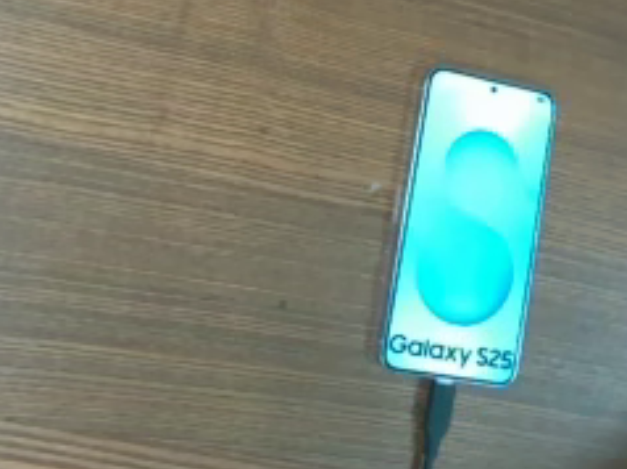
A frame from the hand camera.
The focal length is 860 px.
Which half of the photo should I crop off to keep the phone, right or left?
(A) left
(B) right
(A)
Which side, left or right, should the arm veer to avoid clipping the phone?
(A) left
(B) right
(A)
